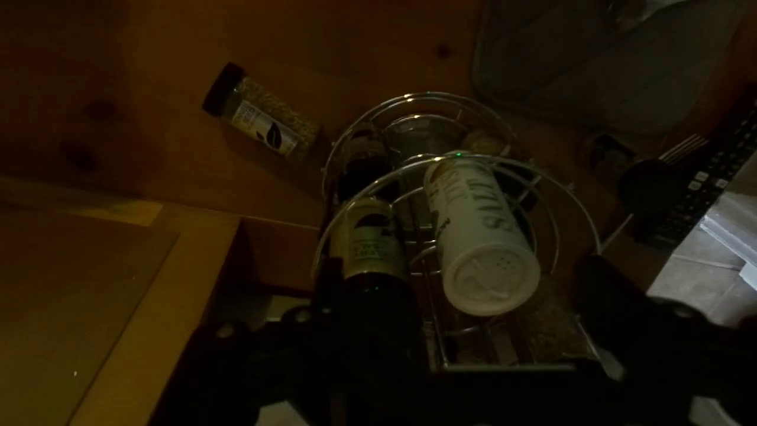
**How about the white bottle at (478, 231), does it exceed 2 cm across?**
Yes

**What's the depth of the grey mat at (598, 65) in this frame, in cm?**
36.5

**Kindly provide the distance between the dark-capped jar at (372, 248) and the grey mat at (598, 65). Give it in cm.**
28.1

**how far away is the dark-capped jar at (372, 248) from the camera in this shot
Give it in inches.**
8.3

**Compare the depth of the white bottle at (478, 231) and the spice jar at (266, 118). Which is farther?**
spice jar

